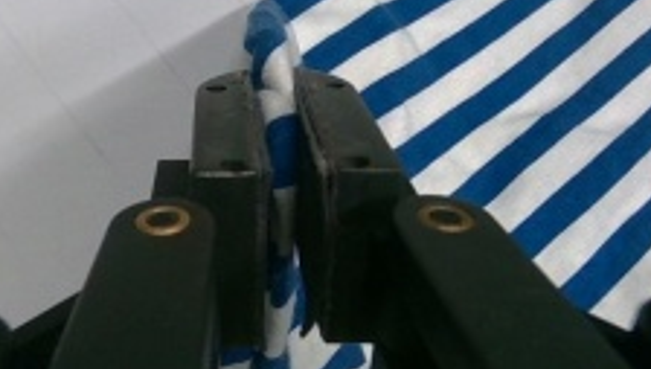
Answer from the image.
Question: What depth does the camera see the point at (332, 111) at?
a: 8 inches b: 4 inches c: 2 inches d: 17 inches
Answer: b

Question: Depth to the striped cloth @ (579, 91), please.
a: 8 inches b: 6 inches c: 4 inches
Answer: a

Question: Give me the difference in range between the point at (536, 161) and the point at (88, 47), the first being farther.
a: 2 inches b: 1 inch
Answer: b

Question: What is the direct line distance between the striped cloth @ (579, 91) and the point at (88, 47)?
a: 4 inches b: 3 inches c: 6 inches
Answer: c

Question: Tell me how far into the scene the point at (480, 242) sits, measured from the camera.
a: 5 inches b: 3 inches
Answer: b

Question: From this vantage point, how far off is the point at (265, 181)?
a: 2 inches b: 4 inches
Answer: b

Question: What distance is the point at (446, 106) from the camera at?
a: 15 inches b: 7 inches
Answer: b

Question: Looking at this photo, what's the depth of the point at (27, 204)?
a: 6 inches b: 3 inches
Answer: a

